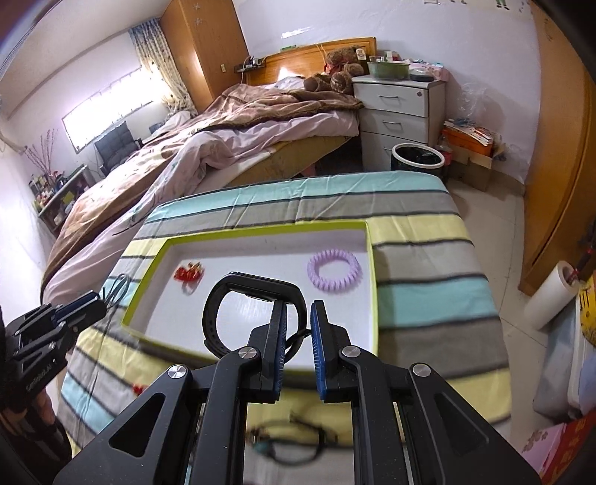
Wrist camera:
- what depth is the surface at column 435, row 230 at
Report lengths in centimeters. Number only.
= 24.3
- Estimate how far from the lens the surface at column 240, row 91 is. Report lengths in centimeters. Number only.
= 164.4
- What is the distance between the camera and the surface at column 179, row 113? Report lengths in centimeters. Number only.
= 204.7
